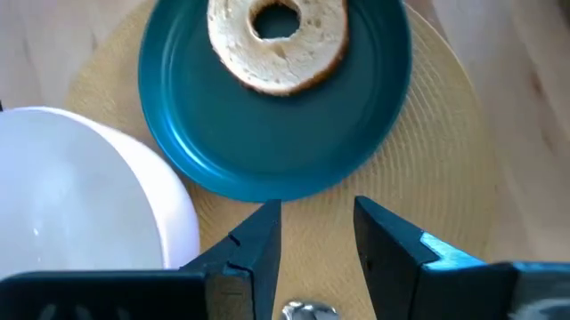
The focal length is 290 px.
**Question:** To bring the dark teal plate at (264,147) to the woven tan placemat at (428,174), is the motion to the right or to the left in the image?
**Answer:** Right.

**Question:** Would a 200 millimetres advance along the gripper axis leave the fingertips short of the level of the dark teal plate at (264,147)? Yes or no?
**Answer:** No.

**Question:** If the camera-carrying gripper advances 40 millimetres, do the fingertips travel past the point even with the woven tan placemat at (428,174)? Yes or no?
**Answer:** No.

